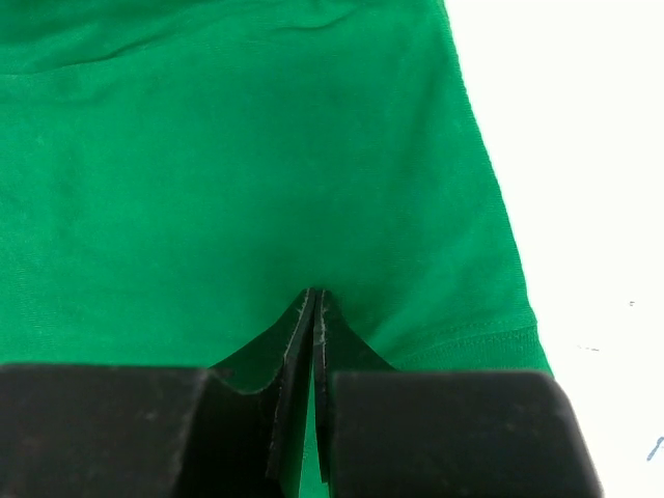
**the depth at the surface at (455, 471)? In centimeters, please. Return JSON.**
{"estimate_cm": 3.0}

**Need the camera-distance difference: the surface at (121, 350) minus the surface at (294, 351). In centimeters, please. Return JSON.**
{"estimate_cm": 6.8}

**From this vantage point, how far off is the surface at (533, 314)? In centimeters, please. Return JSON.**
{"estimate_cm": 14.3}

**For this image, is the camera closer to the surface at (183, 334) or not, when compared with the surface at (424, 33)? Return JSON.**
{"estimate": false}

**Depth of the surface at (132, 57) from the viewer? In centimeters, please. Return JSON.**
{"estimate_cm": 13.3}

**I'd like to know the distance between the surface at (183, 334) and the surface at (533, 314). In centimeters, please. Return JSON.**
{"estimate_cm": 13.0}

**Calculate the distance from the surface at (424, 33) to the surface at (121, 350). In centimeters, please. Return JSON.**
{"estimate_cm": 15.7}

